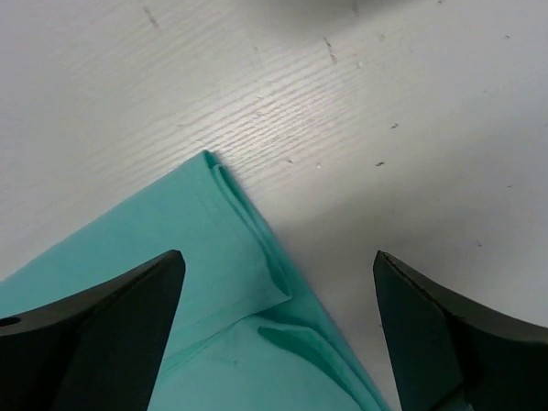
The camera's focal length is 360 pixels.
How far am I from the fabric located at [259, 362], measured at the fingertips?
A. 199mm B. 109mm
B
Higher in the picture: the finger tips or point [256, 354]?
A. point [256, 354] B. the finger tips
B
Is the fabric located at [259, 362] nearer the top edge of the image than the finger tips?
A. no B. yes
A
